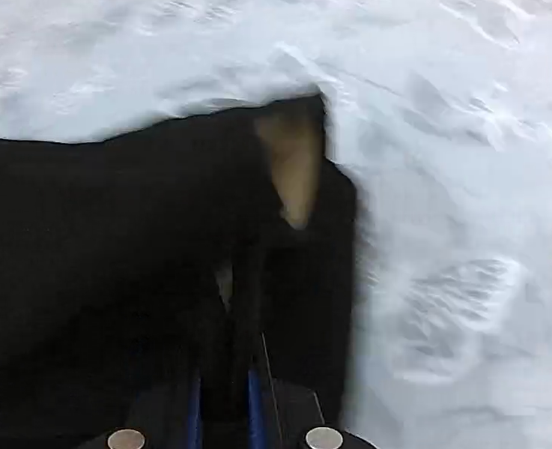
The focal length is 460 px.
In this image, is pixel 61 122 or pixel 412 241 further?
pixel 61 122

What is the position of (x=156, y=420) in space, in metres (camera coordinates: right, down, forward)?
(-0.023, 0.039, 0.084)

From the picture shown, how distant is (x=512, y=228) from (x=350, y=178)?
9.5 centimetres

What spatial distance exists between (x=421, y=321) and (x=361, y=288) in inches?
1.30

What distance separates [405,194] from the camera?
0.819 ft

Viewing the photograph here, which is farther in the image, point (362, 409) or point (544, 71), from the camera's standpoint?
point (544, 71)

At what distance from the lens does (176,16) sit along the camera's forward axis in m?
0.448

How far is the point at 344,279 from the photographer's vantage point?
0.693ft

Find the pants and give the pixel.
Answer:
(73, 272)

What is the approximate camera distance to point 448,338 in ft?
0.642

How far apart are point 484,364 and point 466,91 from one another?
192 millimetres

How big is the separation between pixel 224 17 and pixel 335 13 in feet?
0.362

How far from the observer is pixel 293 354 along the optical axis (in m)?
0.184

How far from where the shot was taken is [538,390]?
17.1 cm

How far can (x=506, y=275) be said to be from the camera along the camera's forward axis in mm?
208

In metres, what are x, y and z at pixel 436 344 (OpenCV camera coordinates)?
(0.073, 0.053, 0.195)

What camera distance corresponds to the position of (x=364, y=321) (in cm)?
20.9

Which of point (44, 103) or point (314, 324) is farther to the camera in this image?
point (44, 103)
